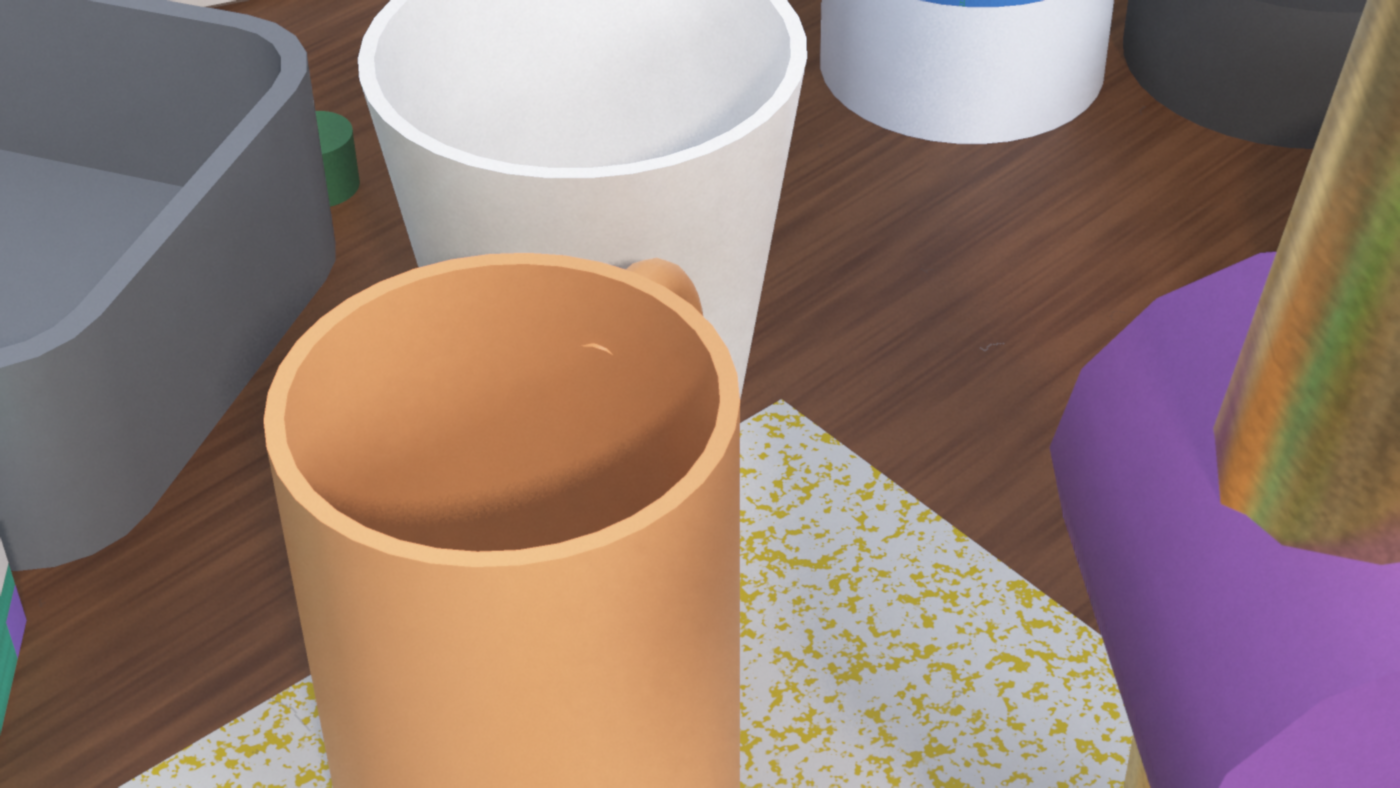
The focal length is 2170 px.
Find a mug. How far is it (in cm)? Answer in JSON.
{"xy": [507, 461], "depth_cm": 38.4}
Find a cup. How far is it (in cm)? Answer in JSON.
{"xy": [593, 116], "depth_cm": 47.5}
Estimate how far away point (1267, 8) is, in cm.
53.0
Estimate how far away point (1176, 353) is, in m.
0.265
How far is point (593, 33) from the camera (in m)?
0.464
